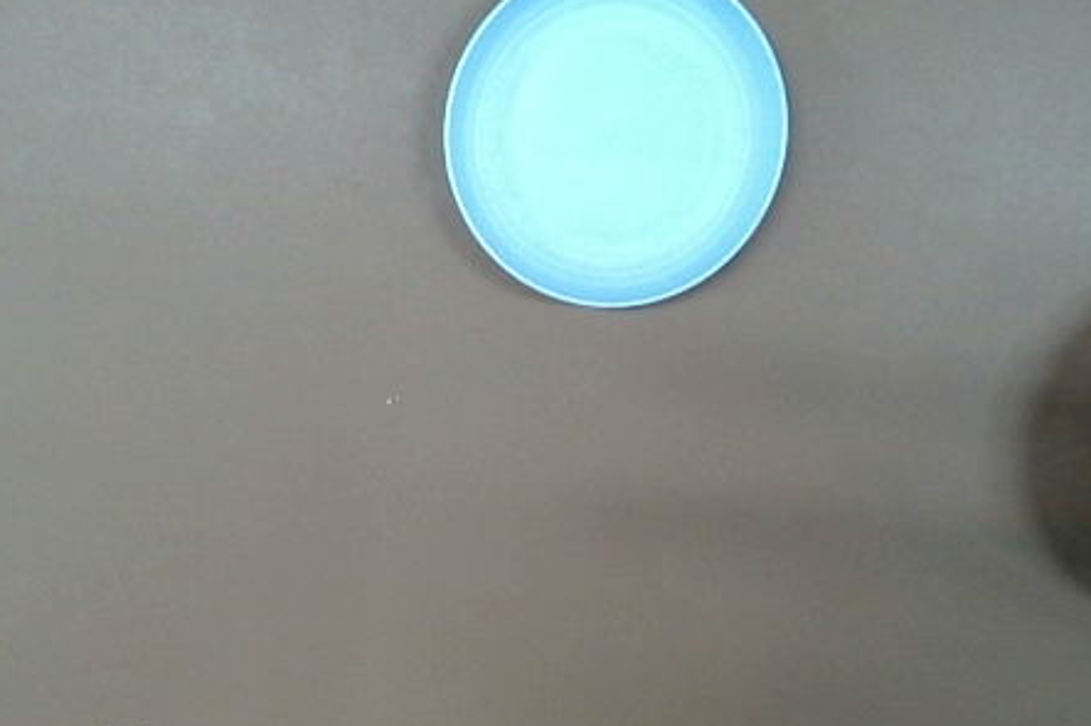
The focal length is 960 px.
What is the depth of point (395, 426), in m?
0.628
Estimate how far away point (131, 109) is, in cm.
58.8
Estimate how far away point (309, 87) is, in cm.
58.0
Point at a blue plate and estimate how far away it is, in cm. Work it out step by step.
Location: (619, 92)
Edge pixels: (444, 130), (786, 130)
Apparent size = 786 − 444 = 342 px
Physical size ≈ 20.0 cm
Distance = focal length × physical size / apparent size = 960 × 20.0 / 342 = 56.1 cm
